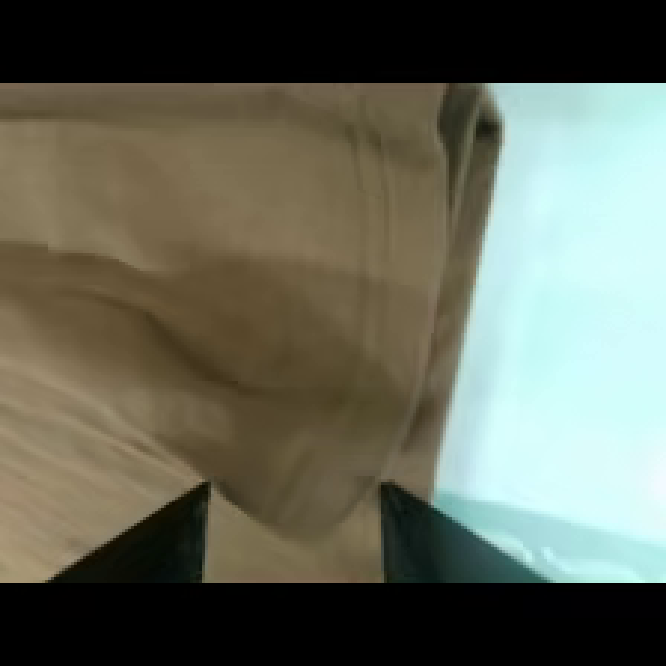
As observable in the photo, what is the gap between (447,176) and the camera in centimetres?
17.5

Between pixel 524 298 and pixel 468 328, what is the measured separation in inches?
0.73

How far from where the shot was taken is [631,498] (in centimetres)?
20.5

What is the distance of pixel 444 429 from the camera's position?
0.22 m

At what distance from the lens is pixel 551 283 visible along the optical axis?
0.18m

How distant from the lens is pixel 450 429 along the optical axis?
220mm

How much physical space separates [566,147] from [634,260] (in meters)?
0.03

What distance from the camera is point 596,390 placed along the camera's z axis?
7.47 inches

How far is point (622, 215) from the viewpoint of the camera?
0.17 meters

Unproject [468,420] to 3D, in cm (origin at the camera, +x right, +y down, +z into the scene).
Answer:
(5.7, 1.6, 21.5)

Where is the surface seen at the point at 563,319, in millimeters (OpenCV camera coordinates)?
(74, -14, 184)

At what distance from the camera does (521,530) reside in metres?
0.23

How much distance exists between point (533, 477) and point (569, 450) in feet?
0.05

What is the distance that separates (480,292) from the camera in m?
0.19

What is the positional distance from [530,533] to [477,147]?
130 millimetres

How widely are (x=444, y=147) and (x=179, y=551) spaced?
0.12 meters

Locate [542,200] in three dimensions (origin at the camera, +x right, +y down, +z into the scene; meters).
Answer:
(0.064, -0.043, 0.171)

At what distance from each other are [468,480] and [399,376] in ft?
0.15

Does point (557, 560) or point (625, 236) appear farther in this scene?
point (557, 560)
